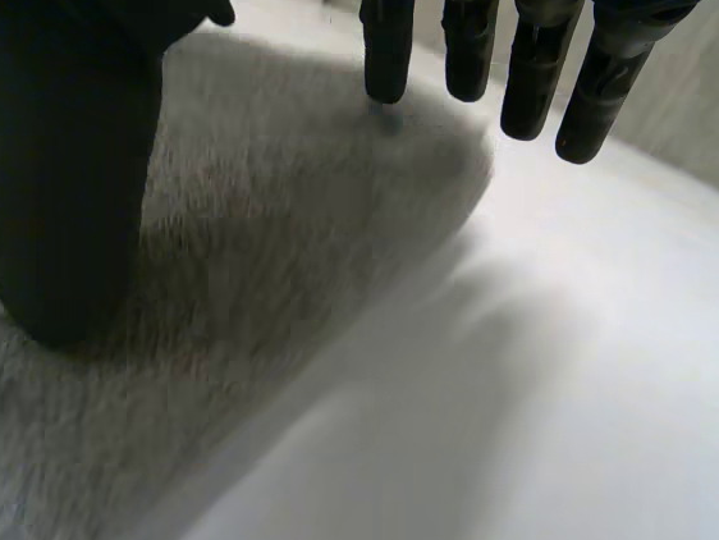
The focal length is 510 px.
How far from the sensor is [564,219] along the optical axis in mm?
327

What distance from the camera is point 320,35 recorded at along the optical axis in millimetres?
593

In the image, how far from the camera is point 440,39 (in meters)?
0.724

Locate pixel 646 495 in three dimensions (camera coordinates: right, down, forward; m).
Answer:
(0.097, 0.076, 0.166)

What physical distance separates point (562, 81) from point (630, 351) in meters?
0.491

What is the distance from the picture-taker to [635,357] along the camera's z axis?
22.4 cm

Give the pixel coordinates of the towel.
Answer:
(259, 228)

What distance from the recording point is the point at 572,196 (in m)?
0.367

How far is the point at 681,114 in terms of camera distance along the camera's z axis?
1.763 feet

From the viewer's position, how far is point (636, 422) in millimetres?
190

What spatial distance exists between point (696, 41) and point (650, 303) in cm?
40.5

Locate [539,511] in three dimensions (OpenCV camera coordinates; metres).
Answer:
(0.056, 0.075, 0.154)

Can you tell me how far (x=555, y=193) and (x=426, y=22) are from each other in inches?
19.08

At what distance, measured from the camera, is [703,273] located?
320 millimetres

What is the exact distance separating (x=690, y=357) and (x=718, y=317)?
6.0 cm
